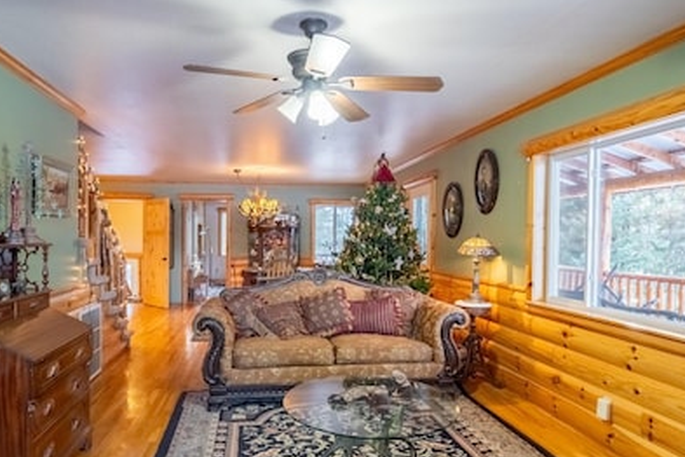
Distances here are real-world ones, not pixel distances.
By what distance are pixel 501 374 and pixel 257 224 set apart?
5818 millimetres

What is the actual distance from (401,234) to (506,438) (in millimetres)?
2630

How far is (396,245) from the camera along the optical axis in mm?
5496

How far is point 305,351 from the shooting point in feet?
13.1

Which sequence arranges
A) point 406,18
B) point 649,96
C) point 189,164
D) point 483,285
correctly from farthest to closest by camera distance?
point 189,164, point 483,285, point 649,96, point 406,18

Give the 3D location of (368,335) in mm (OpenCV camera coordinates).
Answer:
(222, 975, 4380)

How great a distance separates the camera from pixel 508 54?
3.12 m

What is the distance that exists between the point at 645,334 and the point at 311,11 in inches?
102

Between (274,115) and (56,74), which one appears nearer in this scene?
(56,74)

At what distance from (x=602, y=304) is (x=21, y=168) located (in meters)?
4.19

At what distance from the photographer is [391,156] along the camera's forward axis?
6864mm

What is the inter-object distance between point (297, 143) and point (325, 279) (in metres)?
1.79

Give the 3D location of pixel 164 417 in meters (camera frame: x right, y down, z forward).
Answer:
(-1.36, 1.45, 3.56)

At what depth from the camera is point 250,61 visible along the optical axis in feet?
10.1

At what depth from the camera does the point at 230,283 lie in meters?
9.64

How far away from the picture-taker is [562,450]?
3.17 metres

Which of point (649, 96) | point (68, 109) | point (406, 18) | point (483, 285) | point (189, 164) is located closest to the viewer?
point (406, 18)

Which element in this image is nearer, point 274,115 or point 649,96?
point 649,96

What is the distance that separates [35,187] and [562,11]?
11.5ft

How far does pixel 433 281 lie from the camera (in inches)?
255

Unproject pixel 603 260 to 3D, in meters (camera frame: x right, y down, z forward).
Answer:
(1.87, 0.24, 3.64)

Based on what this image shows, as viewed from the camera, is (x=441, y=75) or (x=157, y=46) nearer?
(x=157, y=46)

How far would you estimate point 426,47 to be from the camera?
2.95 metres
